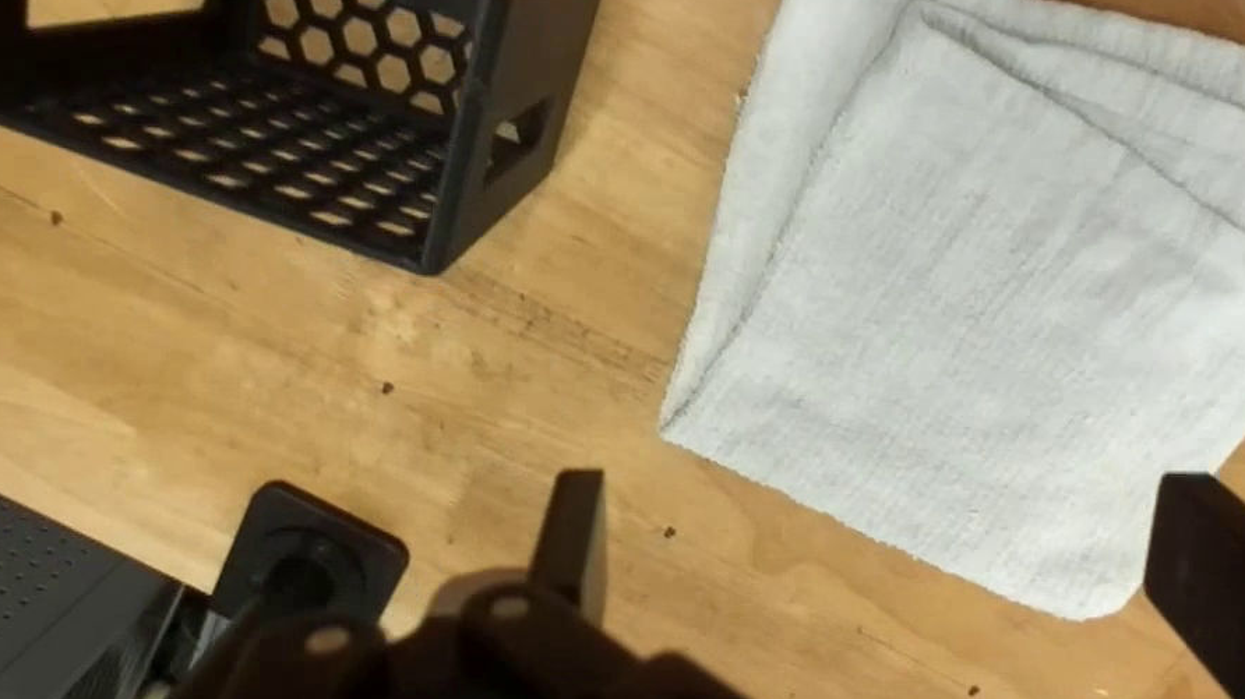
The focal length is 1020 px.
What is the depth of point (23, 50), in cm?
28.1
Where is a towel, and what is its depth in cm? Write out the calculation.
Location: (1015, 316)
Endpoints: (945, 568), (1104, 11)
Apparent size = sqrt((1104 - 945)^2 + (568 - 11)^2) = 579 px
Physical size: about 23.2 cm
Depth = focal length * physical size / apparent size = 1020 * 23.2 / 579 = 40.9 cm
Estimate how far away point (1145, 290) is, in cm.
39.0
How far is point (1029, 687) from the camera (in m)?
0.471
